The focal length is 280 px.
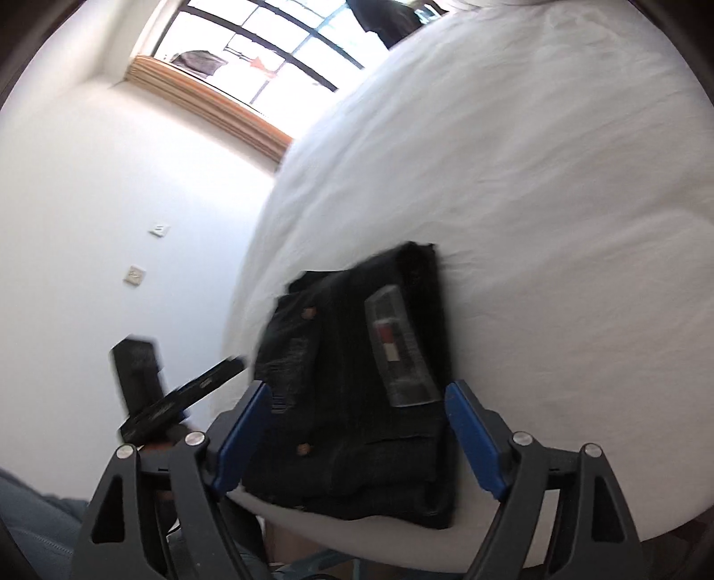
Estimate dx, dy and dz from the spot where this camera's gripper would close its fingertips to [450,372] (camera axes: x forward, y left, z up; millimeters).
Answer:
(14, -51, 2)

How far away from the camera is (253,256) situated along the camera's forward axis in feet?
1.97

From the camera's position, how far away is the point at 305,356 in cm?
20.4

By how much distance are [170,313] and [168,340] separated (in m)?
0.15

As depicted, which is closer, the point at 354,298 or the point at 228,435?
the point at 228,435

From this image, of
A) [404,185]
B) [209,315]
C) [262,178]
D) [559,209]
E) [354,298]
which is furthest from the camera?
[262,178]

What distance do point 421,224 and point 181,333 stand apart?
1.39 meters

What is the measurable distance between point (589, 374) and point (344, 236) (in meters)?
0.27

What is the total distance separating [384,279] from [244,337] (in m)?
0.32

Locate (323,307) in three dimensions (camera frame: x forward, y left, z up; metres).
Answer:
(0.206, 0.025, 0.002)

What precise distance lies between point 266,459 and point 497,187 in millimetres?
270

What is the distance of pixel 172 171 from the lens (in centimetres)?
142.5

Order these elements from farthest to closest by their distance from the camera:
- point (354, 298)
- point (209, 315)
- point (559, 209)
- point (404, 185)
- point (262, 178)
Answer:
point (262, 178) → point (209, 315) → point (404, 185) → point (354, 298) → point (559, 209)

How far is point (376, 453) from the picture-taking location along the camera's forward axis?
0.14 meters

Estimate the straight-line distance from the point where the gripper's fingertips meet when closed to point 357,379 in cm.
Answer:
4.1

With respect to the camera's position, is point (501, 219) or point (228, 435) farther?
point (501, 219)

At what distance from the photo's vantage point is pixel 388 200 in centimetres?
27.2

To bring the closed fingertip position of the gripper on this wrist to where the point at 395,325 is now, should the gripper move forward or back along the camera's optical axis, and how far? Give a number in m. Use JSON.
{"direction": "forward", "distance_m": 0.033}

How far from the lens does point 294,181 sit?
2.115 ft

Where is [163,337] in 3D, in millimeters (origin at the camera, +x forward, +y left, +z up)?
(1123, 967, -132)

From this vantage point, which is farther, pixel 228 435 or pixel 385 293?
pixel 385 293

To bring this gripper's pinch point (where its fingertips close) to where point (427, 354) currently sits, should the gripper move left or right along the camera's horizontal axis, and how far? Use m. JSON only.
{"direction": "right", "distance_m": 0.038}

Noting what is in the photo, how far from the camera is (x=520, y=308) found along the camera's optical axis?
0.395 feet

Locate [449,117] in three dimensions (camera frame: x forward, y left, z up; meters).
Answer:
(0.258, -0.111, 0.233)

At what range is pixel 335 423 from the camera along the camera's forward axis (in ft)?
0.55

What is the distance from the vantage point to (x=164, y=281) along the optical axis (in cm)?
121.5

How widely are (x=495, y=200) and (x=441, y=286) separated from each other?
74 mm
